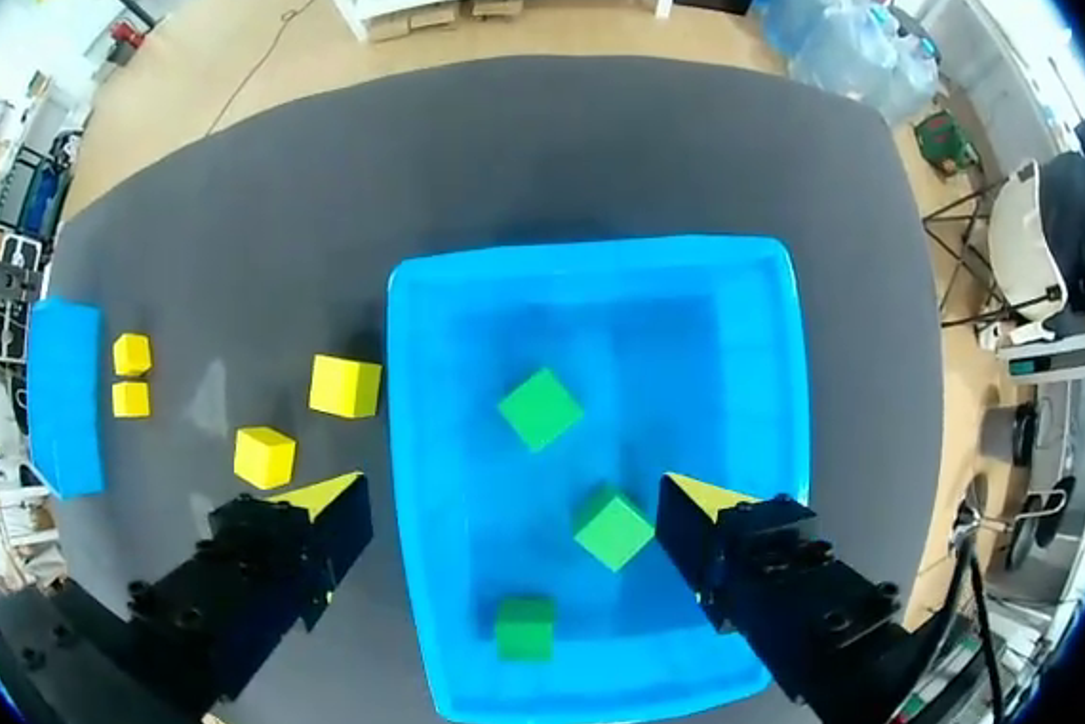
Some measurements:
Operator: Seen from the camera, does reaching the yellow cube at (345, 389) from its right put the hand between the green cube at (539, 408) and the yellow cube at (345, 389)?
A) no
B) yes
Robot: B
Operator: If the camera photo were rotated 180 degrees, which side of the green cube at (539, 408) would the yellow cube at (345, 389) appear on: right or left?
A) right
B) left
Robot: A
